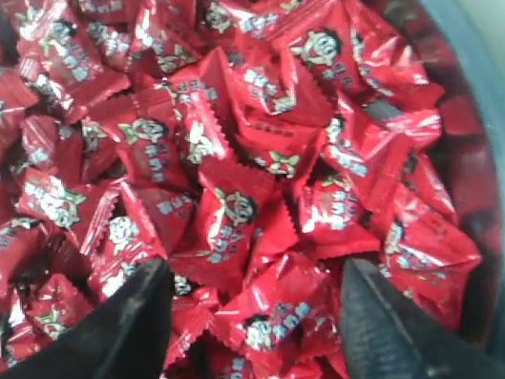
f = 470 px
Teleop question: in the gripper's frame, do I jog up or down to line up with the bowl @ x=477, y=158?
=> up
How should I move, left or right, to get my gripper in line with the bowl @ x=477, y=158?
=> right
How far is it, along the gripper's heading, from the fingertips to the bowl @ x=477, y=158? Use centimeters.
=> 2.7
